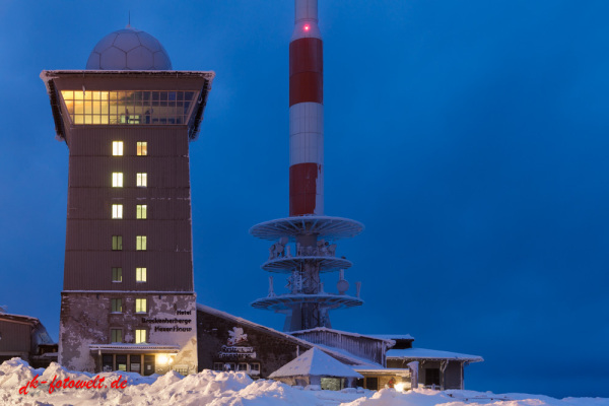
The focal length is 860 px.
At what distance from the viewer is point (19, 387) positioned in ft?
119

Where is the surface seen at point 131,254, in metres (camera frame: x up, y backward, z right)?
(-4.22, -71.12, -14.26)

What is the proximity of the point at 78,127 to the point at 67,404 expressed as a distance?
42.8 metres

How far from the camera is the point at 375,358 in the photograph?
2778 inches

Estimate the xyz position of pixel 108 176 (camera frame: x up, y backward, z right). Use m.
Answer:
(2.26, -72.38, -16.47)

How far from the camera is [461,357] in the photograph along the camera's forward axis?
243 ft

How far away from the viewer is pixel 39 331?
3012 inches

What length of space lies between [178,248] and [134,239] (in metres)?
3.66

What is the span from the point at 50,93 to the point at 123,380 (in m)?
45.6

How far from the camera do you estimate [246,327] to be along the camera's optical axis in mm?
73000

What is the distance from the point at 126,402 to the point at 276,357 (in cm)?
4020

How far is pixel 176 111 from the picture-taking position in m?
73.9

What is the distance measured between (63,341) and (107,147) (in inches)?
645

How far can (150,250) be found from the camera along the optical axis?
71438mm

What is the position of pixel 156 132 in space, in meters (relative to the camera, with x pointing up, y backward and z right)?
(6.00, -73.44, -12.57)

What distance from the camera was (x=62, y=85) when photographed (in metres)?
73.2

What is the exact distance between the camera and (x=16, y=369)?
125 ft

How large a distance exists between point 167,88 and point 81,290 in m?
18.3
